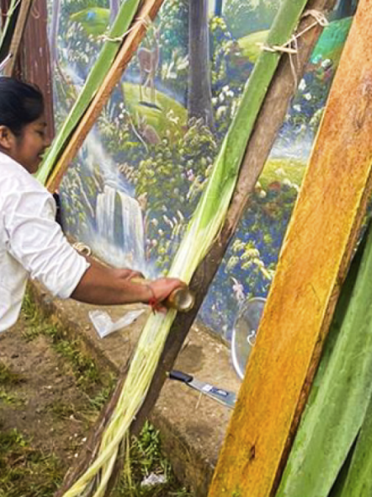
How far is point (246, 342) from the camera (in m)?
3.178
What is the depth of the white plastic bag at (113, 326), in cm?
390.6
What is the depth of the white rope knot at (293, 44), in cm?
163.1
